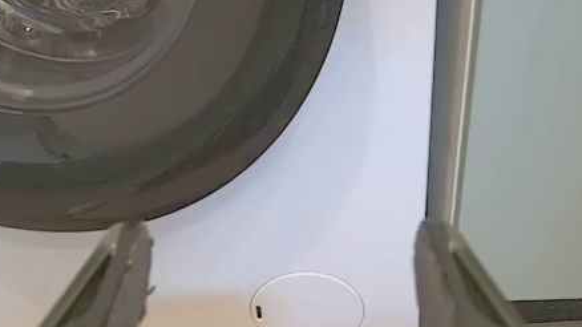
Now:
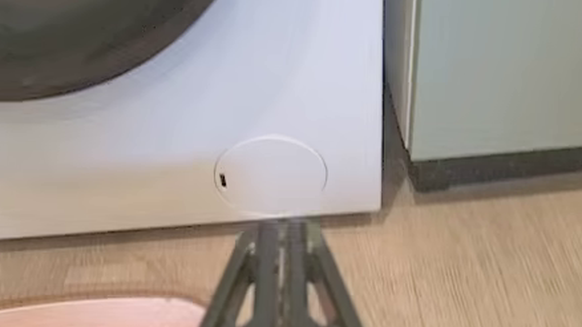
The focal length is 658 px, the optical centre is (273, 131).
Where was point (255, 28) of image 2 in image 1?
[301, 170]
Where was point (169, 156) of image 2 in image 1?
[207, 285]
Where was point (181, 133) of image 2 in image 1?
[221, 264]
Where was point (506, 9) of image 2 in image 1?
[550, 162]
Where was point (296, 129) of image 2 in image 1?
[336, 266]
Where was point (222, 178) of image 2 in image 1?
[258, 310]
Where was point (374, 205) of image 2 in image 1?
out of view
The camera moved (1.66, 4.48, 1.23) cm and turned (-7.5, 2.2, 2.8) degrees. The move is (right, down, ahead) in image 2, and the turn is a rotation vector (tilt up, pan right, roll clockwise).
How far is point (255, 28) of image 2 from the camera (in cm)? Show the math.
Match in image 1: (301, 170)
Lens distortion: small
Corrected for the turn = (301, 170) rotated by (7.5, -2.2, -2.8) degrees = (275, 83)
Shift in y = 83 - 28 = 55 px
Pixels from centre = 83 - 131 = -48 px
Depth = (focal length * move down - pixels from centre * move ahead) / shift = (658 * 4.48 - (-48) * 1.23) / 55 = (2947.84 - (-59.04)) / 55 = 3006.88 / 55 = 54.7 cm
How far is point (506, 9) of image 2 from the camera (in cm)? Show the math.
Match in image 1: (550, 162)
Lens distortion: small
Corrected for the turn = (550, 162) rotated by (7.5, -2.2, -2.8) degrees = (521, 63)
Shift in y = 63 - 9 = 54 px
Pixels from centre = 63 - 131 = -68 px
Depth = (focal length * move down - pixels from centre * move ahead) / shift = (658 * 4.48 - (-68) * 1.23) / 54 = (2947.84 - (-83.64)) / 54 = 3031.48 / 54 = 56.1 cm
